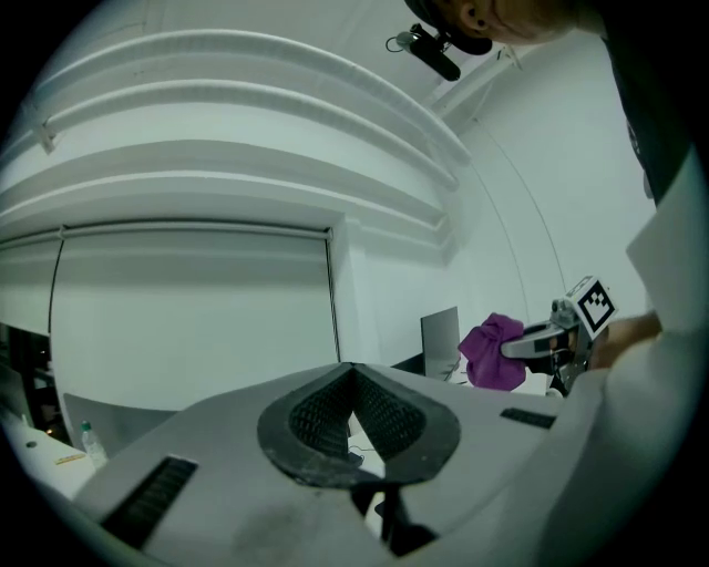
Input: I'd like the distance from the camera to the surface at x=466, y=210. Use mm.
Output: around 1248 millimeters
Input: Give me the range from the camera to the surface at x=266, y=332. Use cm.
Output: around 72.0 centimeters
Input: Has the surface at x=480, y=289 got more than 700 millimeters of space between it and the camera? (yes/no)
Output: yes
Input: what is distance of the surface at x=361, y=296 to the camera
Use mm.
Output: around 783 millimeters
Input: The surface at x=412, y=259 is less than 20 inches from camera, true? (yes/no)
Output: no
